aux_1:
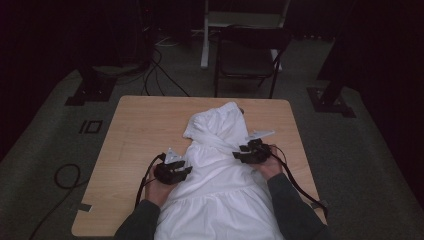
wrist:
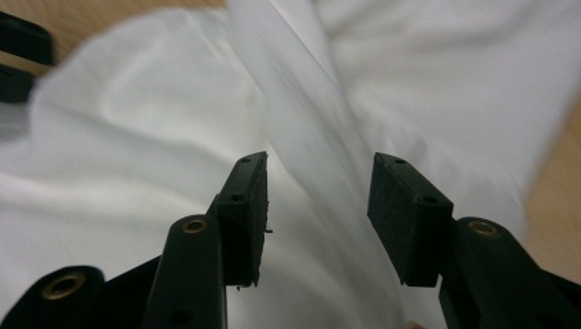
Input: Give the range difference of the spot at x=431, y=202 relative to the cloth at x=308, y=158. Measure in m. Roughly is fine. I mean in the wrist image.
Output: About -0.10 m.
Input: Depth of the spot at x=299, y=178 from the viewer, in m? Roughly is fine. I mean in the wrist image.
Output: It's about 0.17 m away.
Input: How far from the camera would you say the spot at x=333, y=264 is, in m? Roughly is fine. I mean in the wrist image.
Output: 0.15 m from the camera.
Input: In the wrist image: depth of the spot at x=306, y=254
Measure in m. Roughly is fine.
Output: 0.16 m.
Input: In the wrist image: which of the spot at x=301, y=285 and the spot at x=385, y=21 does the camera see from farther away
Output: The spot at x=385, y=21 sits farther back.
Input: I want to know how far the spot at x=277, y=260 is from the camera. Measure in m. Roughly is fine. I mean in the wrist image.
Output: Maybe 0.15 m.
